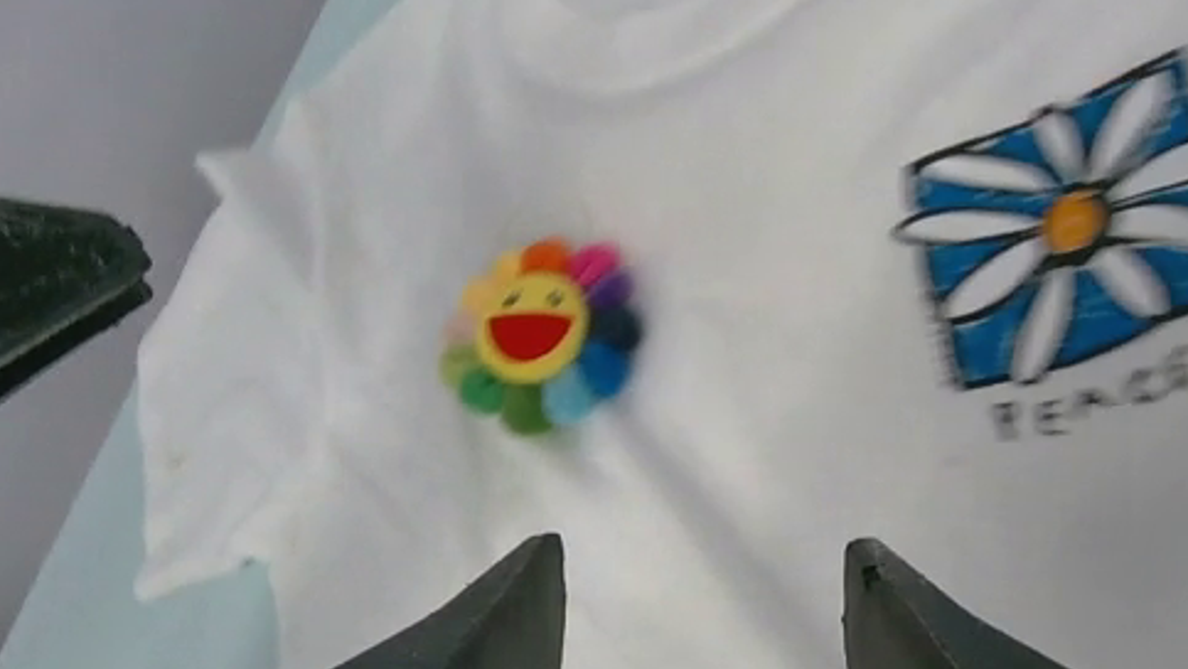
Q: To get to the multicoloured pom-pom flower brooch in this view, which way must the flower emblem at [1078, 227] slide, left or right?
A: Left.
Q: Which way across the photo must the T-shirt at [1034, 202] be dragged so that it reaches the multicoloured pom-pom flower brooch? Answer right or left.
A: Left.
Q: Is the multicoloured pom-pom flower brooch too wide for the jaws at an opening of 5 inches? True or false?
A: False.
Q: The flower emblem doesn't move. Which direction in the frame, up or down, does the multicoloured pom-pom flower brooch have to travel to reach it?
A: Up.
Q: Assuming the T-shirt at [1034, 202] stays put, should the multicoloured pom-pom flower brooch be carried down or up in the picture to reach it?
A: Up.
